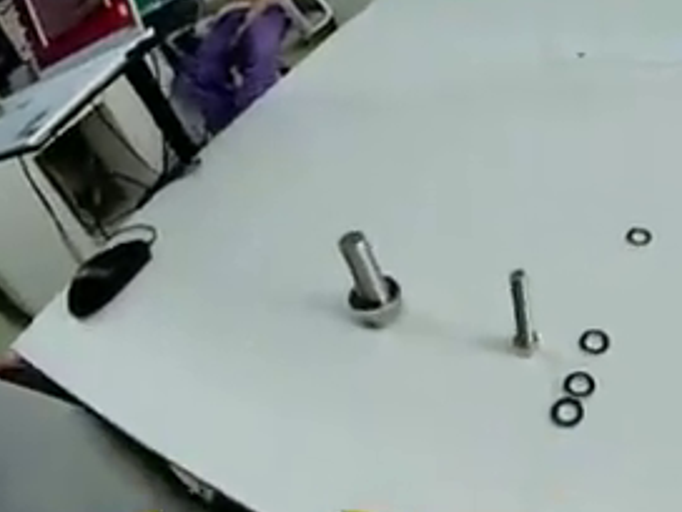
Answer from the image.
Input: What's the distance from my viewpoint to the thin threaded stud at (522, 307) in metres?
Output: 0.286 metres.
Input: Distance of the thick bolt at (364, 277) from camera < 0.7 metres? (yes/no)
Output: Yes.
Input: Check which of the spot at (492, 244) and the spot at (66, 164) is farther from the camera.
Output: The spot at (66, 164).
